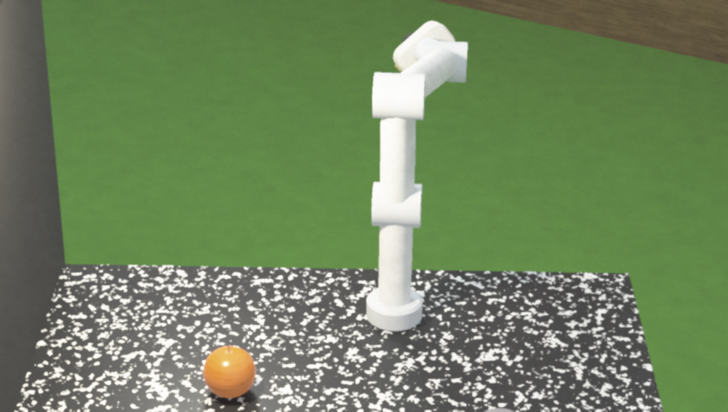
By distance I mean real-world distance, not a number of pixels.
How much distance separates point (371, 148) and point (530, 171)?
1.538ft

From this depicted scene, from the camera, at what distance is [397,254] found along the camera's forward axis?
7.868 ft

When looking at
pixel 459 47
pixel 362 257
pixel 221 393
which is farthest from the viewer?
pixel 362 257

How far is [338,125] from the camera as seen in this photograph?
4.832 meters

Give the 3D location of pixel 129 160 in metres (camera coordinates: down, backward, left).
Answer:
(-0.129, -4.618, 0.671)

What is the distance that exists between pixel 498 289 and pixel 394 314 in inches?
8.30

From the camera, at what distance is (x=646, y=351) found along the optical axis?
241.0cm

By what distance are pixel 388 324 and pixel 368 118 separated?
2482mm

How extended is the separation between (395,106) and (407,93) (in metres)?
0.025

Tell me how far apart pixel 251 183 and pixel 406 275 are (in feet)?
6.982

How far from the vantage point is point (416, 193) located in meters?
2.357

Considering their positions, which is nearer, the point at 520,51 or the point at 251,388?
the point at 251,388

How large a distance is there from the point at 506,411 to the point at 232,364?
414mm

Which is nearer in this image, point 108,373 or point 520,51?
point 108,373

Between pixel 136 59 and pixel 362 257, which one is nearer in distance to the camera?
pixel 362 257

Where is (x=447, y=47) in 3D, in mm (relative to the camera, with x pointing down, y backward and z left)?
(-251, -2558, -133)

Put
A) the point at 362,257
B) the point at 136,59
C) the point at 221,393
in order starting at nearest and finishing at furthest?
the point at 221,393
the point at 362,257
the point at 136,59

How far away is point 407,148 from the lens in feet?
7.541

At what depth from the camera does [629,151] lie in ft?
15.448

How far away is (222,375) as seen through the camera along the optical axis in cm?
225.5

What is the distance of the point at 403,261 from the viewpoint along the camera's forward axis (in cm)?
240.6

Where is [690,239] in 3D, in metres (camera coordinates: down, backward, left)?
(0.087, -4.271, -0.863)

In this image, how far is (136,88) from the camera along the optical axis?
198.41 inches
